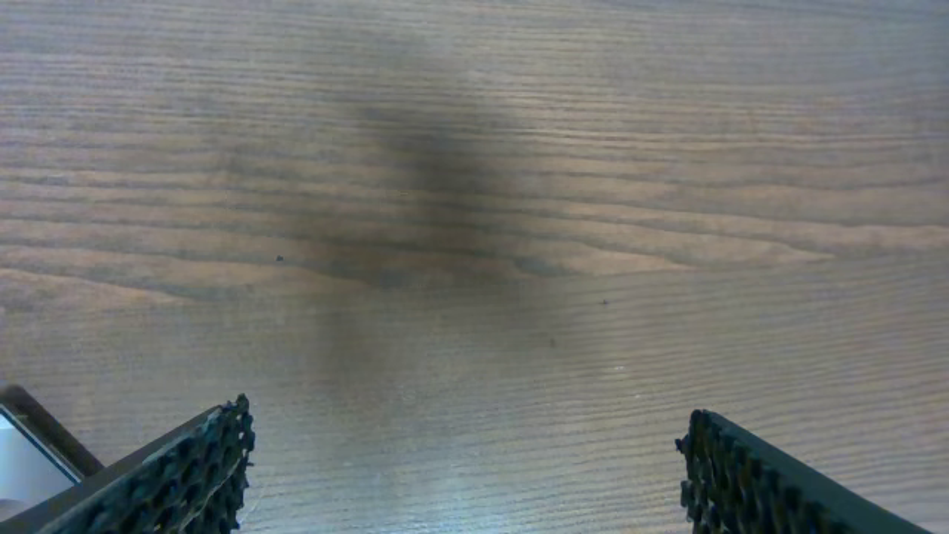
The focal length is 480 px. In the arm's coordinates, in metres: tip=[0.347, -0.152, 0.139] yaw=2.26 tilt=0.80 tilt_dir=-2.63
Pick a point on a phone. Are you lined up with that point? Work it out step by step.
Phone: pixel (48, 462)
Going straight down, the gripper lands at: (418, 434)
Offset right in the picture ≈ -0.150 m
Offset up in the picture ≈ -0.012 m
Picture right, in the arm's axes = (cos(yaw), sin(yaw)) = (cos(2.26), sin(2.26)) = (-0.636, 0.772)
Picture up, in the arm's axes = (-sin(yaw), cos(yaw)) = (-0.772, -0.636)
Move = offset right · picture right + offset up · picture up = -0.150 · (-0.636, 0.772) + (-0.012) · (-0.772, -0.636) = (0.105, -0.108) m
Goal = tip + move = (0.347, -0.152) + (0.105, -0.108) = (0.452, -0.260) m
Distance to move = √(0.105² + (-0.108)²) = 0.151 m
Lined up (within 0.02 m)? 0.151 ≥ 0.02, so no
